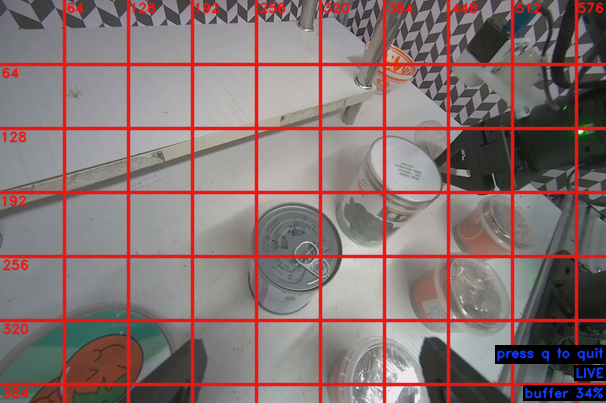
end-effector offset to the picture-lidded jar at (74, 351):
left by 11.5 cm, down by 2.2 cm, forward by 1.1 cm
